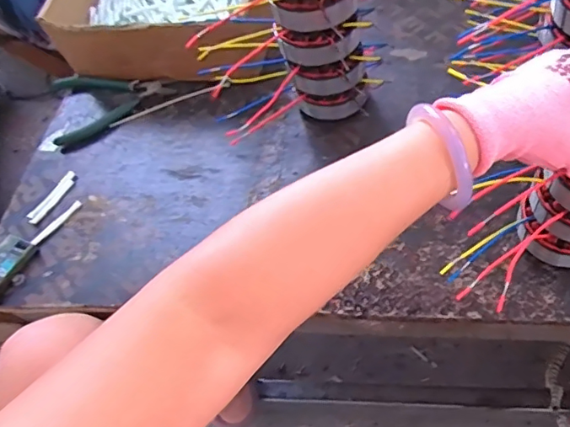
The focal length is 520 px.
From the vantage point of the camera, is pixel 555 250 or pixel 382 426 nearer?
pixel 555 250

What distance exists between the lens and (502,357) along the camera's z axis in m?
0.936

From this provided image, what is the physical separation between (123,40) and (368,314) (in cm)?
42.3

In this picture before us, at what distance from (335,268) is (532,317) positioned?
0.244 meters

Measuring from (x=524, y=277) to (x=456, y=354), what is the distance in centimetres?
56.1

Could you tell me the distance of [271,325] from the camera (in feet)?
0.942

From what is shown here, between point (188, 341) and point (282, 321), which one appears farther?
point (282, 321)

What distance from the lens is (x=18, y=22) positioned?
1139mm

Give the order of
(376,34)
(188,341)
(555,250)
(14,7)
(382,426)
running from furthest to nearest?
(14,7) > (382,426) > (376,34) > (555,250) > (188,341)

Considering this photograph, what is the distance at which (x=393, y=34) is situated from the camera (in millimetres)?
688

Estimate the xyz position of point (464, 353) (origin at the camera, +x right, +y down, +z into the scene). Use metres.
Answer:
(0.349, 0.272, 0.964)

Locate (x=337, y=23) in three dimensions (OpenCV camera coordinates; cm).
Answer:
(5.3, -18.4, 50.9)

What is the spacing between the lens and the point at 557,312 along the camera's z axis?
431 mm

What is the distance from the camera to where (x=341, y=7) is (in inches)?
19.67

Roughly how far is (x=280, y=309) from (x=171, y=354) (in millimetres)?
61

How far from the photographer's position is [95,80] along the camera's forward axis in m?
0.712

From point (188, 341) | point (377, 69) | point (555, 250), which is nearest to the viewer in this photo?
point (188, 341)

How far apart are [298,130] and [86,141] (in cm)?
24.8

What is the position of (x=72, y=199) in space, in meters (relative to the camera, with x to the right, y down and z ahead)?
(-0.224, -0.015, 0.621)

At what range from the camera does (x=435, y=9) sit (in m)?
0.687

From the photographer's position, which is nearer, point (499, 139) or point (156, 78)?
point (499, 139)

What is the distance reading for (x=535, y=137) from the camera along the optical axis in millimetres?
297

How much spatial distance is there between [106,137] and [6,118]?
46.17 inches
